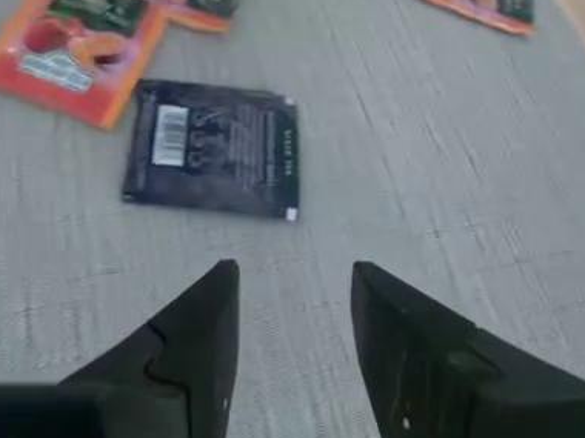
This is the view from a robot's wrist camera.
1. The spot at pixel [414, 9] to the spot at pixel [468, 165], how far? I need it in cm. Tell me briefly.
~10.7 cm
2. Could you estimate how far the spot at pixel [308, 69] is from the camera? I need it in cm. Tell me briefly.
About 25.9 cm from the camera.
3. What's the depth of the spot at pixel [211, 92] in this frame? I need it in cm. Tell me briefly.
The spot at pixel [211, 92] sits about 23.5 cm away.
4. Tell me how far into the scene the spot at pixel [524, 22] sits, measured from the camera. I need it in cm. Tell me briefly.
About 32.2 cm.
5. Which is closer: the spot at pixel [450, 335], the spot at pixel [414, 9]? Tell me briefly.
the spot at pixel [450, 335]
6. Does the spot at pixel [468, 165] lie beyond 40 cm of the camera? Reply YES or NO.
NO
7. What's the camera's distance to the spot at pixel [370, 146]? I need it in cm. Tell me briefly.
Around 24.8 cm.
